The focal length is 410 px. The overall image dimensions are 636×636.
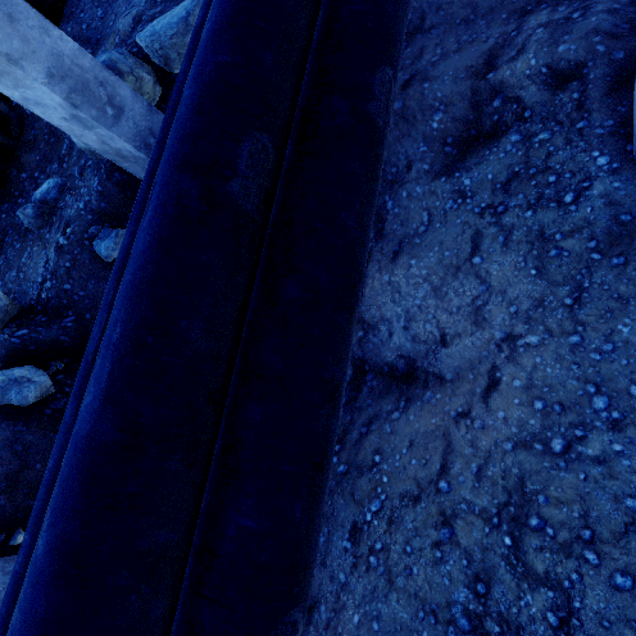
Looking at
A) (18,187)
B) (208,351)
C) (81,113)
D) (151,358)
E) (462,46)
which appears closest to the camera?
(151,358)

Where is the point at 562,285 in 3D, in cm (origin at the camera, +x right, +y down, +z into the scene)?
(186, -27, 328)

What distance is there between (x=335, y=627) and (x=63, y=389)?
13.0 feet

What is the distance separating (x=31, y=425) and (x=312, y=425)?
4233 mm

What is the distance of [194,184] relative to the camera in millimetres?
2011

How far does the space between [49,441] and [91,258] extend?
240 centimetres

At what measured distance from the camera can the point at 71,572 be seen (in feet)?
5.53

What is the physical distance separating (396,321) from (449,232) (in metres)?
1.02

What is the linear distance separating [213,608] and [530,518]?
1893 mm

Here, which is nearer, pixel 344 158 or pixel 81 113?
pixel 344 158

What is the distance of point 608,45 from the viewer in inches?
138

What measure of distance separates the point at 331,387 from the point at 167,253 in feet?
3.73

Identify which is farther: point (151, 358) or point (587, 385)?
point (587, 385)

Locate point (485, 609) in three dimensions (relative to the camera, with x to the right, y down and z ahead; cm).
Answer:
(99, 173, 269)

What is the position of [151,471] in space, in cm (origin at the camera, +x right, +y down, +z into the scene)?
(-73, 66, 180)

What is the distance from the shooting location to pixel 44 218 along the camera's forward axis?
5993 millimetres

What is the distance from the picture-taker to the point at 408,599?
9.71ft

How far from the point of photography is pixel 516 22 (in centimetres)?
418

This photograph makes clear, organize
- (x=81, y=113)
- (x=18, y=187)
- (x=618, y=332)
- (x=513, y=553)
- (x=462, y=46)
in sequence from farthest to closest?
(x=18, y=187) > (x=462, y=46) > (x=81, y=113) > (x=618, y=332) > (x=513, y=553)

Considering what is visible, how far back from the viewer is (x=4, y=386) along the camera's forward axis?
4500mm

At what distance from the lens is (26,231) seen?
20.4 feet

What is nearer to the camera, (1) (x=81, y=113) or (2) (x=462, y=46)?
(1) (x=81, y=113)

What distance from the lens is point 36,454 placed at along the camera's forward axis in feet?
15.4
